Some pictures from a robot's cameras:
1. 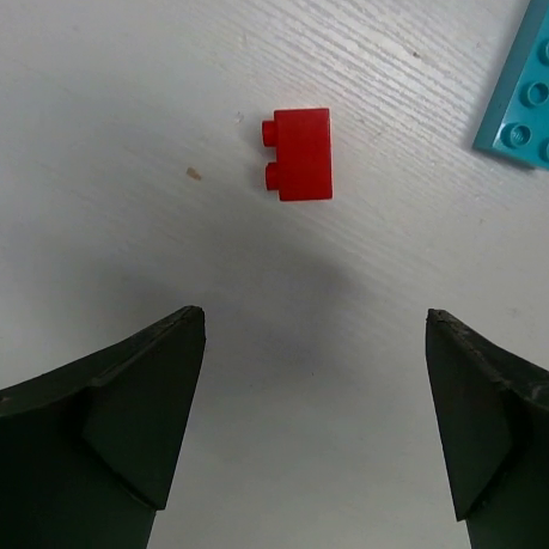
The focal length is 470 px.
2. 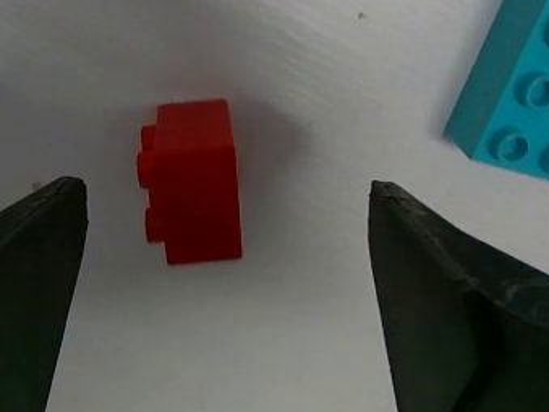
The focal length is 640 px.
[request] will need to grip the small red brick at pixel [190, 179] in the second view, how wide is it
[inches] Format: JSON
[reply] {"estimate_in": 0.9}
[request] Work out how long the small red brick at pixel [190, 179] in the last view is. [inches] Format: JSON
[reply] {"estimate_in": 1.7}
